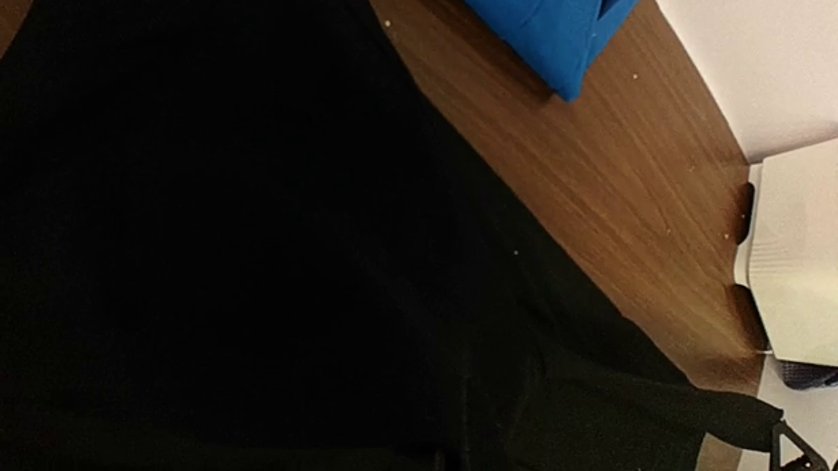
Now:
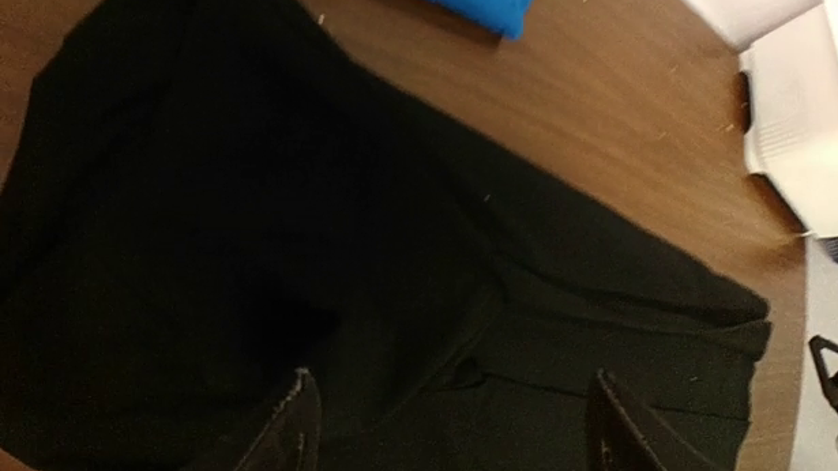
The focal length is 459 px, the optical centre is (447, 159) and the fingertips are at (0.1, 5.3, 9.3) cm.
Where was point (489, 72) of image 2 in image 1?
[532, 127]
